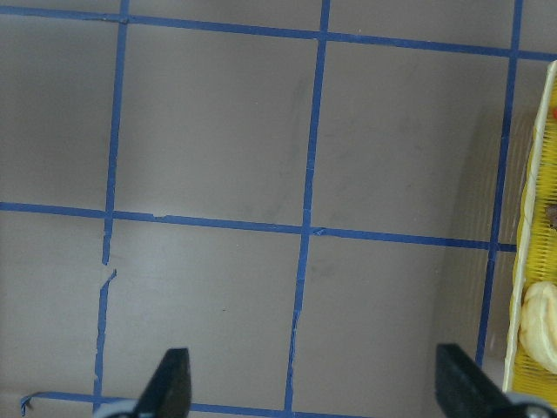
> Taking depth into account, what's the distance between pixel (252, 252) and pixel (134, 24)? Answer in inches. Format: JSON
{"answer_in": 12.2}
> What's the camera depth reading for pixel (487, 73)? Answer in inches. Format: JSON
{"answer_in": 19.3}
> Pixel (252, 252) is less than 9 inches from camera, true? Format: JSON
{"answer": false}
